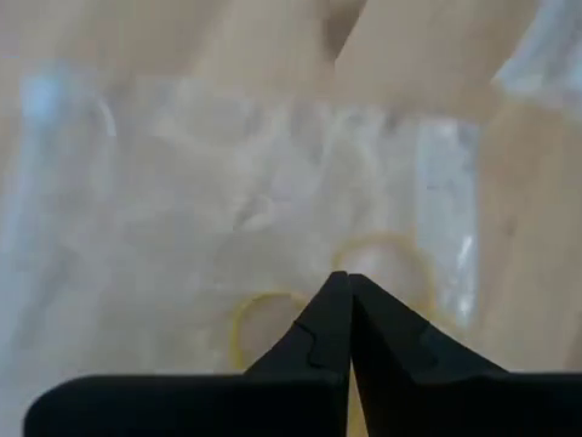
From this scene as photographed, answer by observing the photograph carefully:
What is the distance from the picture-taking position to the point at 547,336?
0.139 metres

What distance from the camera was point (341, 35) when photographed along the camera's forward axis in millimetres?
160

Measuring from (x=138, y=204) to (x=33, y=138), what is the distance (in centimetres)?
4.4

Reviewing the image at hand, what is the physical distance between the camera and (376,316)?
0.075m

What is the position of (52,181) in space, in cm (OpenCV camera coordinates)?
(-8.2, -1.3, 14.0)

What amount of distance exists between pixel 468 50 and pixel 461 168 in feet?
0.176

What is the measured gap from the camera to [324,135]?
15.0 cm

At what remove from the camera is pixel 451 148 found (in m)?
0.152

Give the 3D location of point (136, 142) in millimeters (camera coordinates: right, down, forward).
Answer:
(-55, -27, 145)

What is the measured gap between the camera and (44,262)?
0.135 m

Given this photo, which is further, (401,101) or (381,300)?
(401,101)

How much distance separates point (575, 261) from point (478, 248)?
0.132 ft

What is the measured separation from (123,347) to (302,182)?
82 millimetres

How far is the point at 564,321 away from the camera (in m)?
0.141

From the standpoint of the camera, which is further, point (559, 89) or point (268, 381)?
point (559, 89)

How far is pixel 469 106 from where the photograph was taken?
0.515 feet

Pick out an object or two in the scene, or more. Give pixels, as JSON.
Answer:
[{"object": "clear bag", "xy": [226, 208]}]

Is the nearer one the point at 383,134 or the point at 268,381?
the point at 268,381
